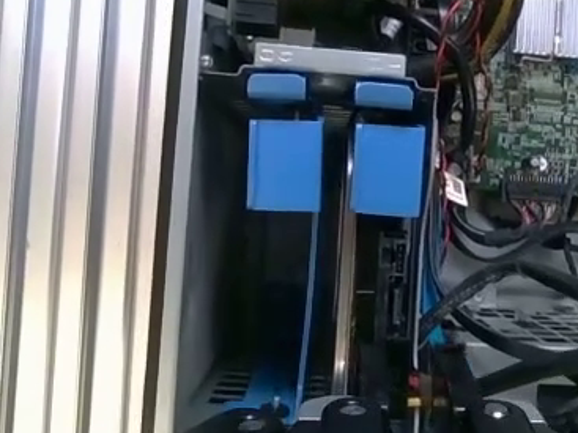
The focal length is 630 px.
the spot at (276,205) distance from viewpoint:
17.8 centimeters
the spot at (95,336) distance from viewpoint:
33.6 centimeters
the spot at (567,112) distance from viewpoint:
30.8 centimeters
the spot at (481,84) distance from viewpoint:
30.8 centimeters
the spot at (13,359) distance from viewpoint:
33.6 centimeters
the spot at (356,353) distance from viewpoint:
18.6 centimeters
